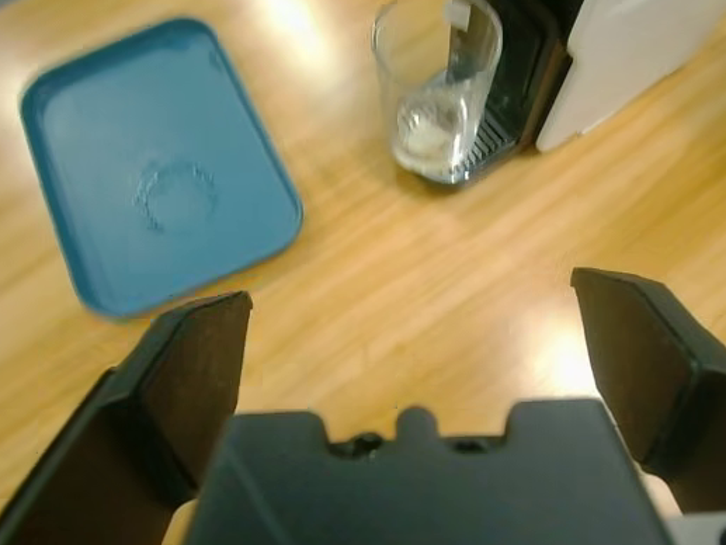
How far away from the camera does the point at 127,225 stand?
33.9cm

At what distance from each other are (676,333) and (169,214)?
1.118ft

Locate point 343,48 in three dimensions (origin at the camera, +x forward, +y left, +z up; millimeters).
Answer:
(383, 15, 188)

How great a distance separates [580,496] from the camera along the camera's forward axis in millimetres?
42

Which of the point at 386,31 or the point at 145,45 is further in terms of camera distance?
the point at 145,45

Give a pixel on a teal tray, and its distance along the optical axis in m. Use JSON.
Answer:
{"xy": [159, 221], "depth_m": 0.338}

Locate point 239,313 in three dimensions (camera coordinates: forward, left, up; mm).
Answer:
(118, 34, -12)

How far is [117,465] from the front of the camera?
7.3cm

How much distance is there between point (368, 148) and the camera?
1.143ft

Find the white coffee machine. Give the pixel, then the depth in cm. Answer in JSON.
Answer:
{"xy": [650, 28], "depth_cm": 25.2}

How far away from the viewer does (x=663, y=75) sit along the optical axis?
0.338 meters

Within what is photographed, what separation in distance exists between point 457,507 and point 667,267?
334mm

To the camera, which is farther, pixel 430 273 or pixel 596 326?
pixel 430 273

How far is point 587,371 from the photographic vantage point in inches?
10.80

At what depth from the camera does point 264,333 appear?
0.997ft

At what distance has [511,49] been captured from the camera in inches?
10.34

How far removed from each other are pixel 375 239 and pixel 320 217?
46 mm

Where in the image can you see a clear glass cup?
(440,93)

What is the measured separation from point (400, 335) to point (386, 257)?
0.060 metres
